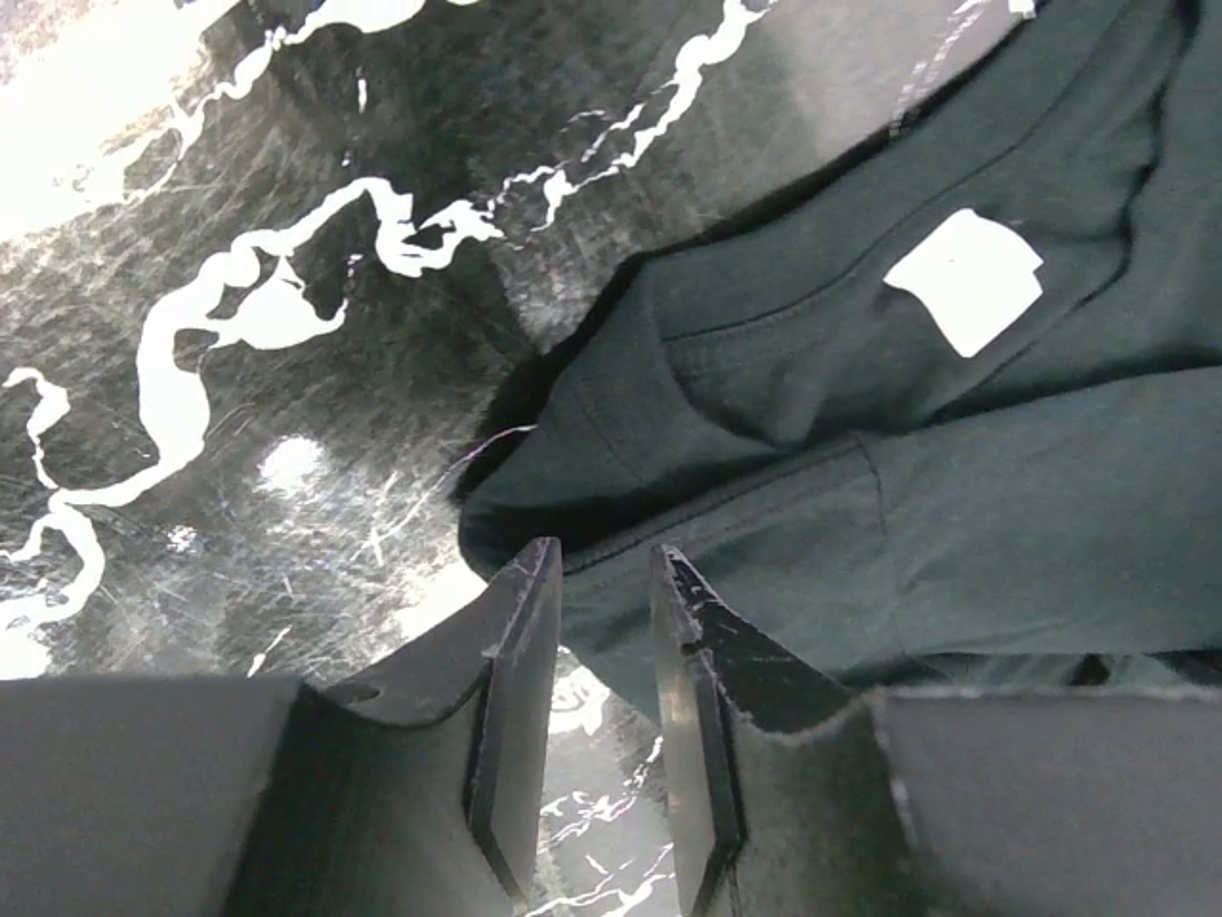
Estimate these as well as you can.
Q1. How far are the black cloth @ column 993, row 478 and the white label @ column 965, row 281 from each other, in centimetres?
A1. 6.0 centimeters.

